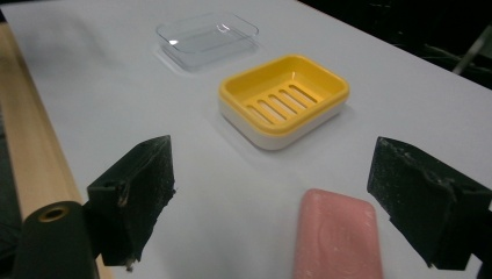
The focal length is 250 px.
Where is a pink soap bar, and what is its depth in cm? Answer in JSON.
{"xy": [337, 249], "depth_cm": 16.0}
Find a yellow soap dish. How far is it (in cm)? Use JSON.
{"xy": [282, 97], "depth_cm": 29.4}
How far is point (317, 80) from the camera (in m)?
0.302
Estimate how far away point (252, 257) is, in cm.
18.2
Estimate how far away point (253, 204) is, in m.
0.211
